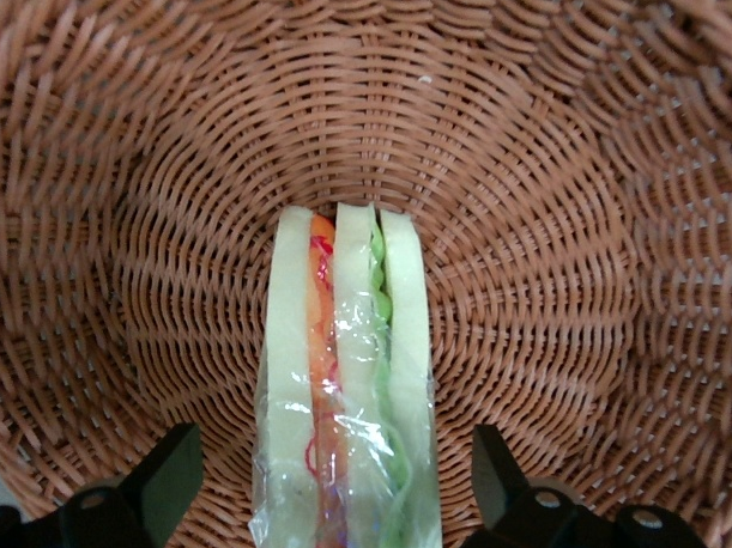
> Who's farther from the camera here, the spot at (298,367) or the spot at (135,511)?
spot at (298,367)
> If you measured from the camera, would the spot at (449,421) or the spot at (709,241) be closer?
spot at (709,241)
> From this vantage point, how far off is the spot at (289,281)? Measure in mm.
148
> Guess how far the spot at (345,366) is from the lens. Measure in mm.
139
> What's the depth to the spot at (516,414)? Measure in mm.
196
